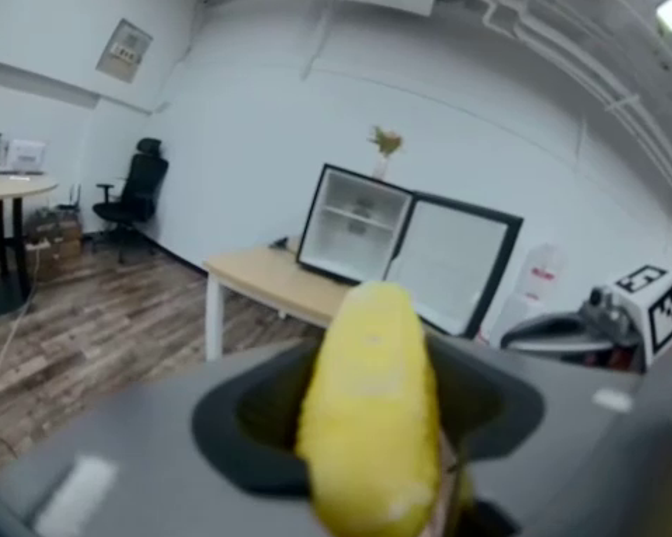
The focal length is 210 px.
Q1. Which is farther from the spot the photo was taken from, the point at pixel (368, 417) or the surface at (348, 97)?
A1. the surface at (348, 97)

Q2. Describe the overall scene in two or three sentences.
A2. This is a wide-angle view of a room with pale walls, a wood-look floor and pipes along the ceiling. A small fridge with its door open sits on a light wooden table, with a vase of flowers on top of it. A black office chair and part of another table are on the left, and a gripper with something yellow is in the foreground.

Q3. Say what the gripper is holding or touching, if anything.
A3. A yellow, elongated object that looks like food

Q4. How far is the point at pixel (368, 417) from the surface at (417, 174) in meters?
A4. 1.66 m

